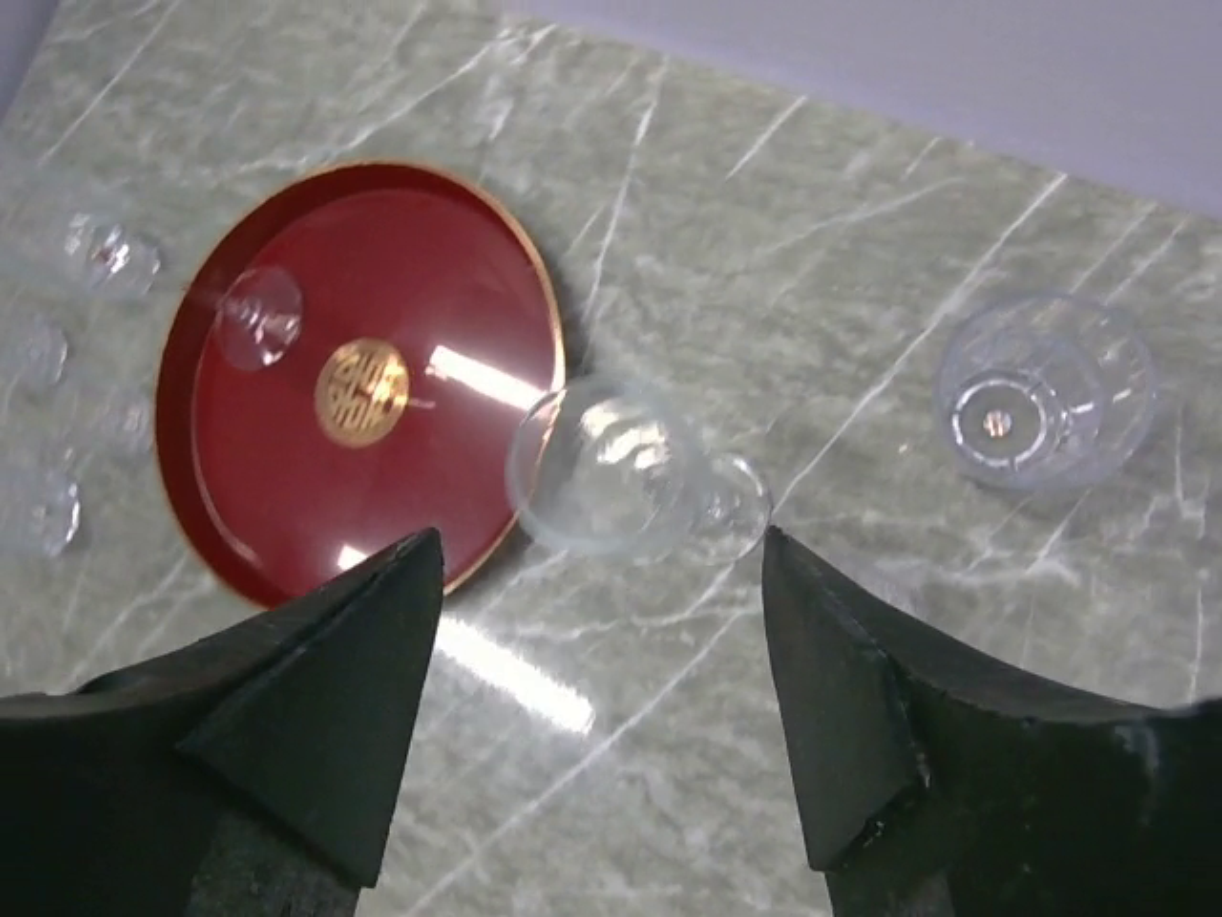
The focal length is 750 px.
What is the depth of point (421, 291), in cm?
49.2
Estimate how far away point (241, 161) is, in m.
0.55
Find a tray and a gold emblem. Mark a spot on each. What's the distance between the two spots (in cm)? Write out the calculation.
Tray: pixel (291, 478), depth ≈ 50.2 cm
Gold emblem: pixel (363, 381), depth ≈ 49.6 cm
Offset in the image plane ≈ 8.3 cm
Depth offset = 50.2 - 49.6 = 0.6 cm
Straight-line distance = √(offset in the image plane² + depth offset²) = √(8.3² + 0.6²) = 8.3 cm
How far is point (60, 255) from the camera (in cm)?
59.5
